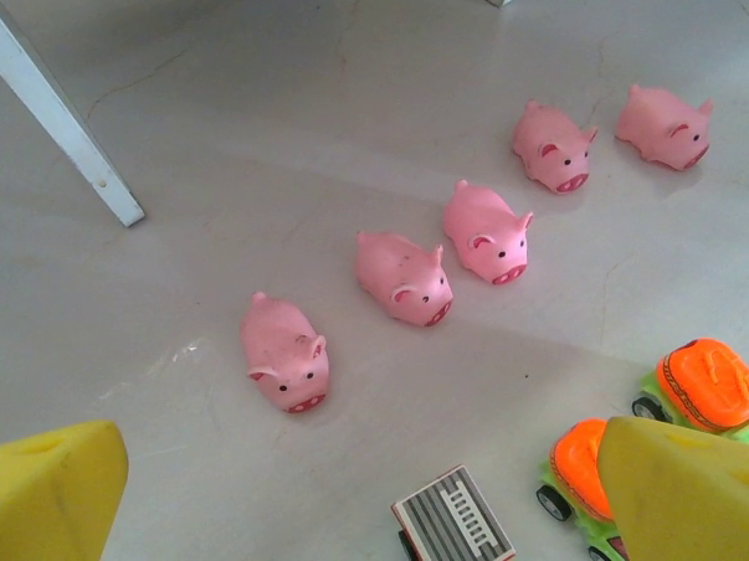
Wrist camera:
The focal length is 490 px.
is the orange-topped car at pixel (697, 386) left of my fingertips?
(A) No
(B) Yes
A
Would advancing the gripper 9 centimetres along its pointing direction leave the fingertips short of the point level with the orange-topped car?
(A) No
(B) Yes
A
